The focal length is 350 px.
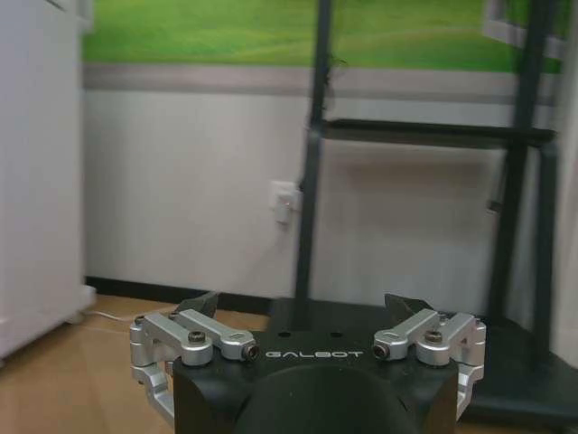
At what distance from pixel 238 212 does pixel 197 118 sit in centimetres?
31.9

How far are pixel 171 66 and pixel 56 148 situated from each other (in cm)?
44.7

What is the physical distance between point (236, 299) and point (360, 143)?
0.635 m

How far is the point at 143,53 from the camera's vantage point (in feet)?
3.591

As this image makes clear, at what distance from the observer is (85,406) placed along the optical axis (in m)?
0.682

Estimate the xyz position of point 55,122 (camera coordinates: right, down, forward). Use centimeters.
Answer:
(-53.5, -22.9, 81.5)

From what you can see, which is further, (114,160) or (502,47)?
(114,160)

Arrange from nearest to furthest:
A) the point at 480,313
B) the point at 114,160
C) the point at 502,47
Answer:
the point at 502,47
the point at 480,313
the point at 114,160

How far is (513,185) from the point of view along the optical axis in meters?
0.903

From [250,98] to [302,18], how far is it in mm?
271

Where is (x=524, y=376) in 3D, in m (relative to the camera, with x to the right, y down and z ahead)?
(0.503, 0.327, 0.733)

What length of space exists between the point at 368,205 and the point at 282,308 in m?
0.400

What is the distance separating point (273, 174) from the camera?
3.597 feet

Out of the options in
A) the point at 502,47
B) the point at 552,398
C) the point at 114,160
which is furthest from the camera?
the point at 114,160

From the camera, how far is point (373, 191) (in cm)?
106.4

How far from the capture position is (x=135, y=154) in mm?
1146

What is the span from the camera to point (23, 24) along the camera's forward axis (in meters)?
0.705

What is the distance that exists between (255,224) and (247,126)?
0.307m

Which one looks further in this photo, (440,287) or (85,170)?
(85,170)

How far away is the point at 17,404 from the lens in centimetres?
67.4

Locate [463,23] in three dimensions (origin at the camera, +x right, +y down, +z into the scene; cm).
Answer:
(49.8, -54.9, 96.9)

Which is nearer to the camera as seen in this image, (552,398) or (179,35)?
(552,398)

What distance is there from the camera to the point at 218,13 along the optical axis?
1048 mm
